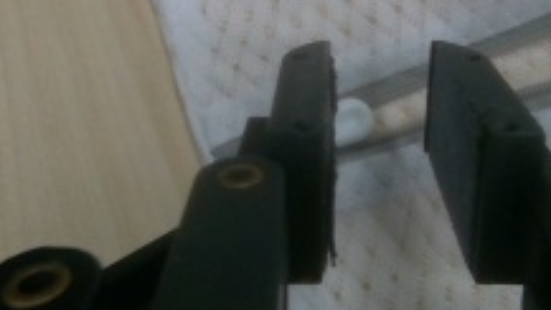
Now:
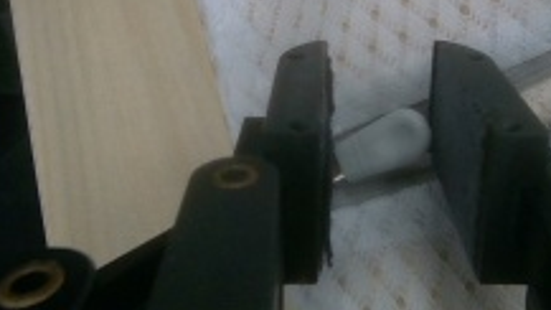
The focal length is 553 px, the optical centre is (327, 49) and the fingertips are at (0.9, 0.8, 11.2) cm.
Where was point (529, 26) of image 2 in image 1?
[451, 24]
